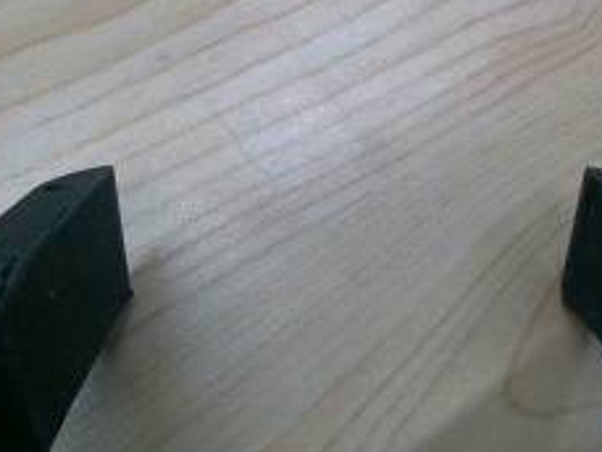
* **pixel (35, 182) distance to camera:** 11.0 centimetres
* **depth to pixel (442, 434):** 9.3 centimetres
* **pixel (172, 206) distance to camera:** 10.9 centimetres
